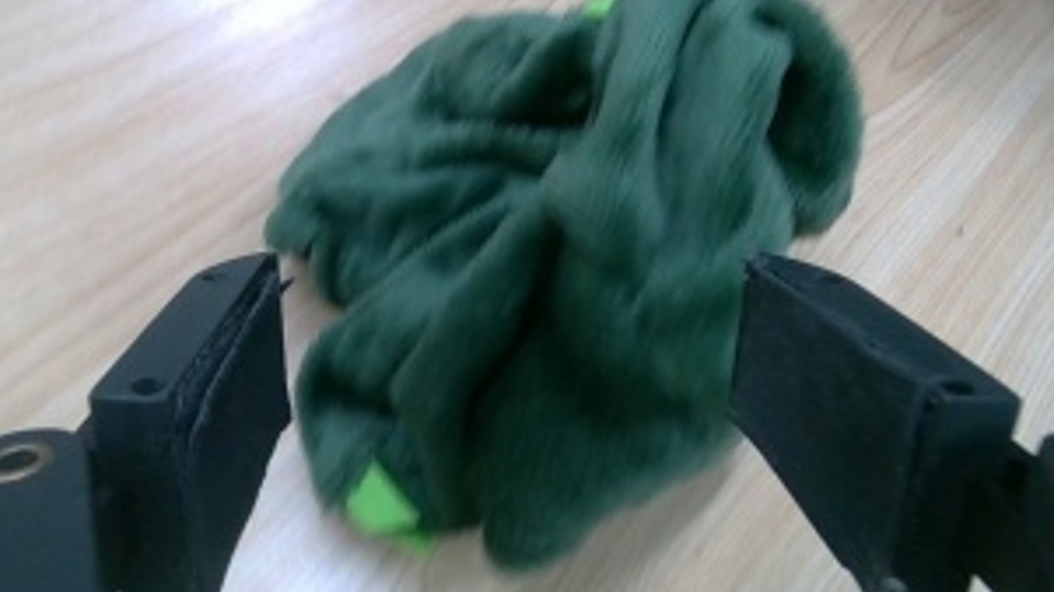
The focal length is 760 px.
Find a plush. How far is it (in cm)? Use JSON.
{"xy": [484, 194], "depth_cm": 19.7}
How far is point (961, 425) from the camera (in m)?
0.067
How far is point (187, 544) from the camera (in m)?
0.071
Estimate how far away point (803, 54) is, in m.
0.154
